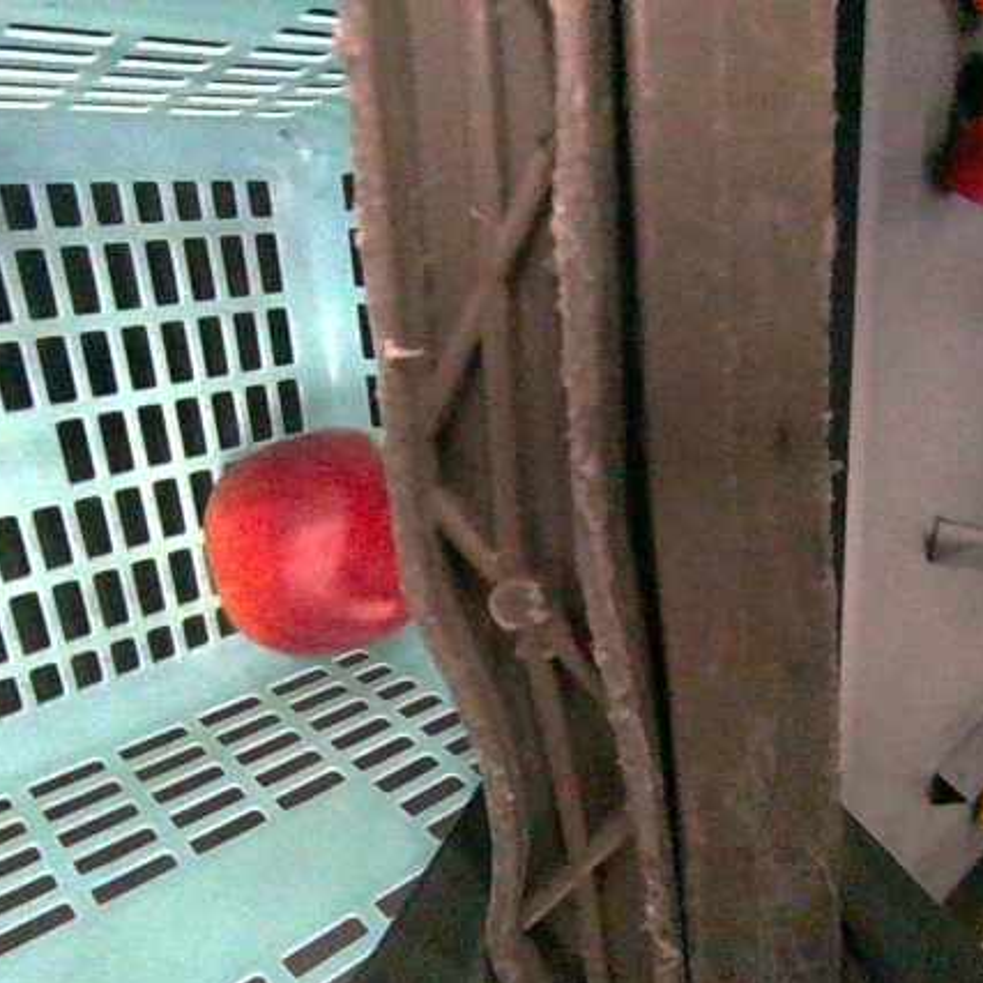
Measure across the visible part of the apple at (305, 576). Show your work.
Physical size ≈ 7.7 cm
Edge pixels: (283, 441), (319, 655)
Apparent size = sqrt((319 - 283)^2 + (655 - 441)^2) = 217 px
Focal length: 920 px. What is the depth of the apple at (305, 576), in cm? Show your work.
Depth = focal length * physical size / apparent size = 920 * 7.7 / 217 = 32.6 cm
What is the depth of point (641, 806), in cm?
6.8
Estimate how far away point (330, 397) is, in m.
0.35
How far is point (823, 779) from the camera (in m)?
0.07
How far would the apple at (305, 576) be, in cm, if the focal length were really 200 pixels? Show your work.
Depth = focal length * physical size / apparent size = 200 * 7.7 / 217 = 7.1 cm
